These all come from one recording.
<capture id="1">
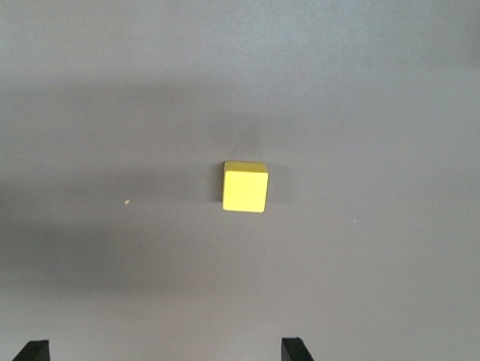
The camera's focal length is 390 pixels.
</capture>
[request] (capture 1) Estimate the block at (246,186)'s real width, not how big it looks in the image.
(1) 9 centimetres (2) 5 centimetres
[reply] 2
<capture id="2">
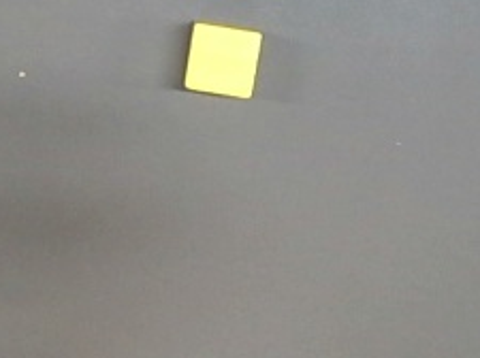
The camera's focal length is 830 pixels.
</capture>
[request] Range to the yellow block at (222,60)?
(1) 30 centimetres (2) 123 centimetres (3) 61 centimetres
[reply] 3
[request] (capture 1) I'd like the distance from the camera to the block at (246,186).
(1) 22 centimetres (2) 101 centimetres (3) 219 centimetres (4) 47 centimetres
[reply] 4
